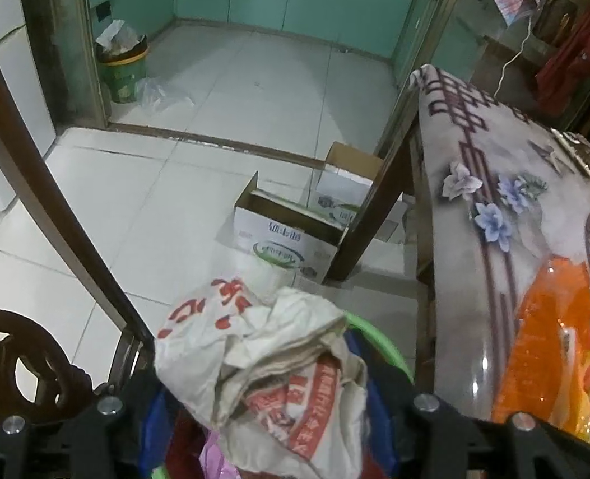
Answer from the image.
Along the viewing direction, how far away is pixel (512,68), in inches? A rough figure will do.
About 35 in.

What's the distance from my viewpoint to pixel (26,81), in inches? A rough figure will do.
About 37 in.

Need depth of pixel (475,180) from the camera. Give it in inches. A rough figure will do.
About 15 in.

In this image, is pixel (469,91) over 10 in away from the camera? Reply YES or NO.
YES.

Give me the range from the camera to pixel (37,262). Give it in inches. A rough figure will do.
About 37 in.

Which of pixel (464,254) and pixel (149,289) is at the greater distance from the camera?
Pixel (149,289).

